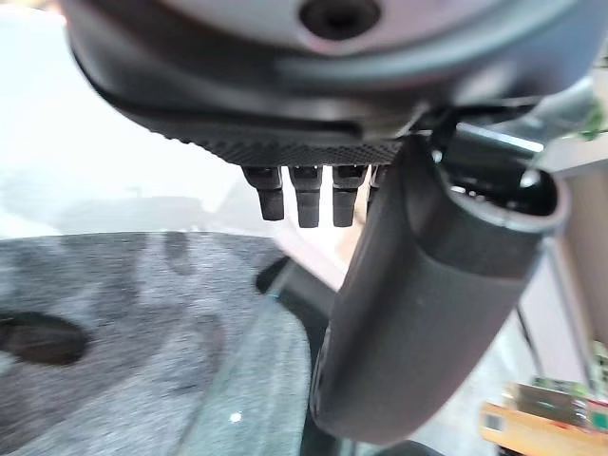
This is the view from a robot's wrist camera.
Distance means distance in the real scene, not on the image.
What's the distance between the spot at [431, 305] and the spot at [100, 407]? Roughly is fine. 68 centimeters
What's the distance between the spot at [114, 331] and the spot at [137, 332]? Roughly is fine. 4 centimeters
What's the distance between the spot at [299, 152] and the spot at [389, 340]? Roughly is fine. 5 centimeters
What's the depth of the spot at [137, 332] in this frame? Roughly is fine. 56 centimeters
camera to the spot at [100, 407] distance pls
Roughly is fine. 51 centimeters
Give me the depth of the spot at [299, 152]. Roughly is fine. 8 centimeters
